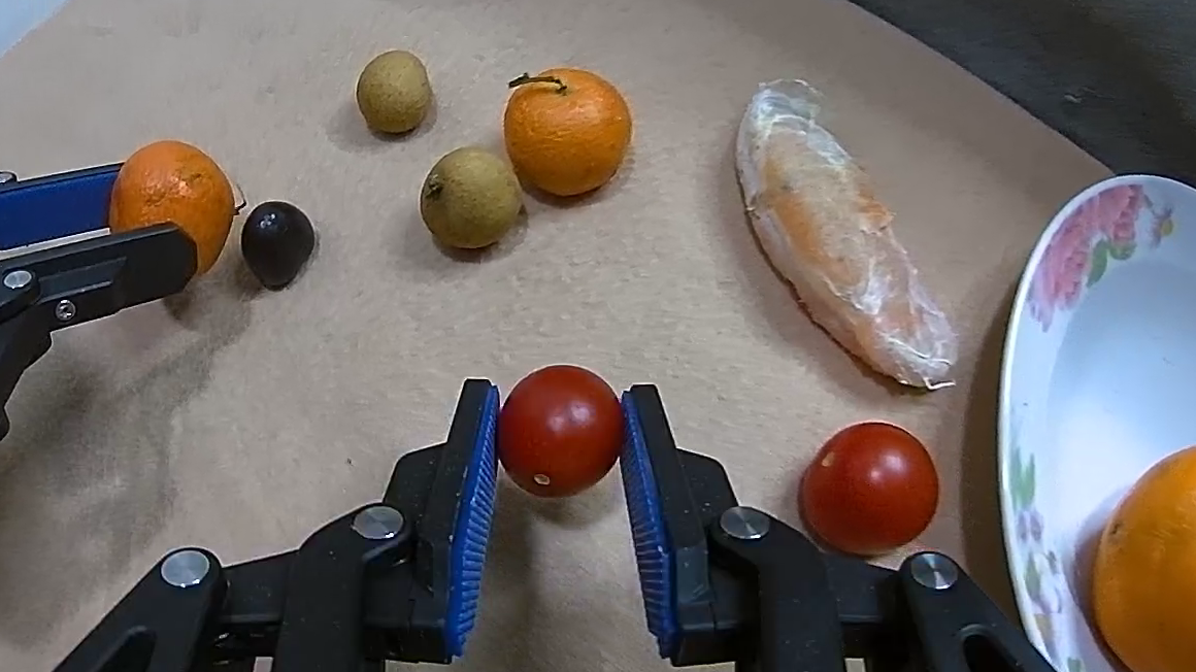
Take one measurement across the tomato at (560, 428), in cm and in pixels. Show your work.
True size ≈ 2.4 cm
Endpoints: (560, 365), (560, 497)
Size in the image = 497 - 365 = 132 px
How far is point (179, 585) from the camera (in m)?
0.060
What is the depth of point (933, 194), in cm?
17.8
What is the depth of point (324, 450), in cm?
14.8
